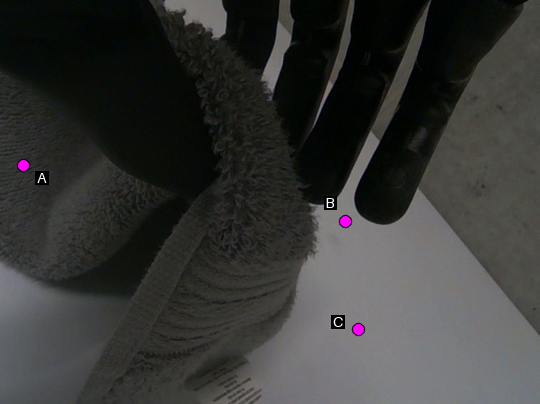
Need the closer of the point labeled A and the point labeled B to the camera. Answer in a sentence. It looks like the point labeled A is nearer.
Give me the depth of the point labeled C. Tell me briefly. Depth: 13 inches.
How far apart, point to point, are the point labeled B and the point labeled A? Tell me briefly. Somewhere around 13 inches.
